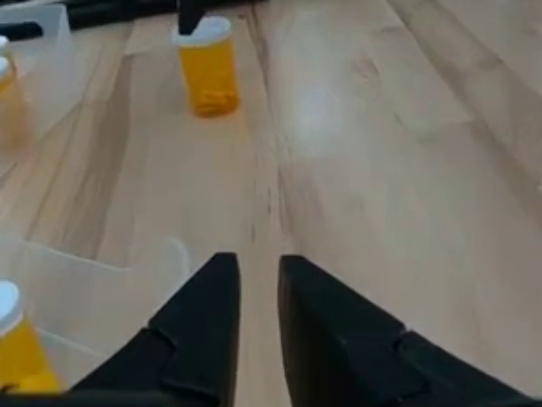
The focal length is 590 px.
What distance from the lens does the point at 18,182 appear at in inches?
16.09

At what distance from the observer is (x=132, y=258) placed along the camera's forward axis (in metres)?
0.328

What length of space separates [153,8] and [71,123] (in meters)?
0.277

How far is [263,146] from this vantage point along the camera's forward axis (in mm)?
410

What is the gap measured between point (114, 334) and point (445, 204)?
7.63 inches

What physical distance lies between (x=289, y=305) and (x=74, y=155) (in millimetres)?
373

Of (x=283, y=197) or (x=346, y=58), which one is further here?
(x=346, y=58)

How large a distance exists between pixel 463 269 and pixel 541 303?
0.037 metres

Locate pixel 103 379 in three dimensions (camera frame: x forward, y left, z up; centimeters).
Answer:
(6.1, 1.8, -1.9)

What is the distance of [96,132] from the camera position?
45.9 centimetres

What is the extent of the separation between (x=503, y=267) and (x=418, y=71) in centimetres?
23.0

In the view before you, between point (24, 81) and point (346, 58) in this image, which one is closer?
point (24, 81)

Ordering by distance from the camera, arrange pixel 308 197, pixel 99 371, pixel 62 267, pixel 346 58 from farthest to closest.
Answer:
pixel 346 58
pixel 308 197
pixel 62 267
pixel 99 371

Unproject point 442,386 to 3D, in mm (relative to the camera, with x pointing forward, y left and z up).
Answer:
(63, -18, -19)

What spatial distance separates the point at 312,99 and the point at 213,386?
413 mm

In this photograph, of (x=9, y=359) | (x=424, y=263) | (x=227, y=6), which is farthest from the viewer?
(x=227, y=6)

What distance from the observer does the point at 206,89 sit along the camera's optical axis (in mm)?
447

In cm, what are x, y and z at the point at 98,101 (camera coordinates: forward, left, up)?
(50.8, 15.6, 9.1)

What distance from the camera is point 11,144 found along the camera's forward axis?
44.1 cm

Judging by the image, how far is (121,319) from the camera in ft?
0.952

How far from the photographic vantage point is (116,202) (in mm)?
376

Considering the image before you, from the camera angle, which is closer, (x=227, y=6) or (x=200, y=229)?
(x=200, y=229)

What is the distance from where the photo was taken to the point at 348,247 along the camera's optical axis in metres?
0.317
